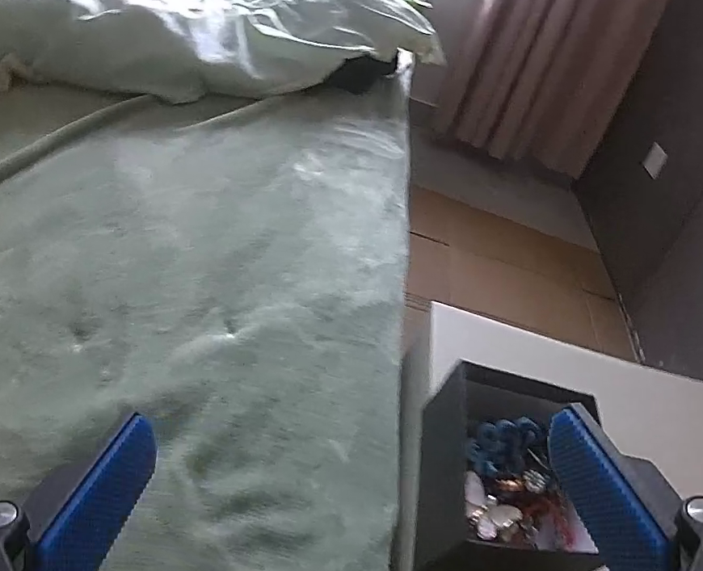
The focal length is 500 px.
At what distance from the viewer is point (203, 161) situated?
47.1 centimetres

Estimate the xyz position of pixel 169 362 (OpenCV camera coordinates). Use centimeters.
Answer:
(-11.5, 4.9, 29.7)

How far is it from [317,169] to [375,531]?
376 millimetres

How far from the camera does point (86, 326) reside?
29.4 cm

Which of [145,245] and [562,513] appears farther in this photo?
[145,245]

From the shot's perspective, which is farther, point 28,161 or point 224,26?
point 224,26

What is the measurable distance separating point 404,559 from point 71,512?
0.243 m

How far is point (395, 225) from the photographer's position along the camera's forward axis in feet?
1.645

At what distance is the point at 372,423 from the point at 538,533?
0.428ft

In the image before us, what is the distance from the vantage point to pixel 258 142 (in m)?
0.525

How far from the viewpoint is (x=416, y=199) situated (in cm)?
141.1

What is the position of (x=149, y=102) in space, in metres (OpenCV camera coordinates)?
(-0.239, -0.213, 0.524)

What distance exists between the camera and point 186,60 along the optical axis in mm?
522

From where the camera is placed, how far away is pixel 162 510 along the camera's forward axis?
9.11 inches

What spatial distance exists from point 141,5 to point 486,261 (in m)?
1.041

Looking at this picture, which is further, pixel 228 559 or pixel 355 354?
pixel 355 354

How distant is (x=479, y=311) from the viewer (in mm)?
1138

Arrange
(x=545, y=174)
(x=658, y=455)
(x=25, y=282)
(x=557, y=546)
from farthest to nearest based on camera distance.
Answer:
(x=545, y=174), (x=658, y=455), (x=25, y=282), (x=557, y=546)

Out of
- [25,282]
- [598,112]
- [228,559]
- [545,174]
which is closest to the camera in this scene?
[228,559]

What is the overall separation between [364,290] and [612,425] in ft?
0.792

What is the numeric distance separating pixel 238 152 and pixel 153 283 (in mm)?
214

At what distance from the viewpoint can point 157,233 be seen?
37.7 centimetres

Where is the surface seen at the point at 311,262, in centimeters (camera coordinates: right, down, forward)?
(-3.3, -1.9, 41.0)
